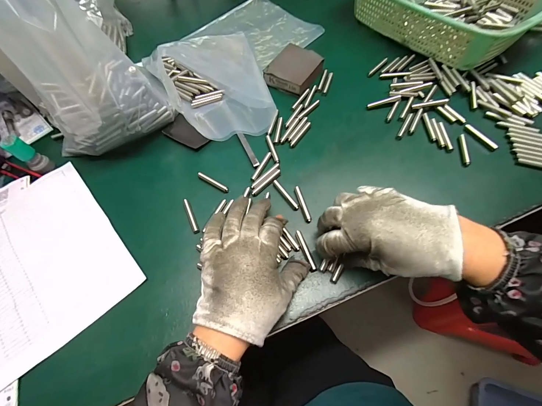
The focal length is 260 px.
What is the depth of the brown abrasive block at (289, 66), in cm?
41.9
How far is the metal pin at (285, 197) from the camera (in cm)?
33.0
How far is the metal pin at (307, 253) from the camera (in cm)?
29.5
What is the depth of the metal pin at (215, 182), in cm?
34.6
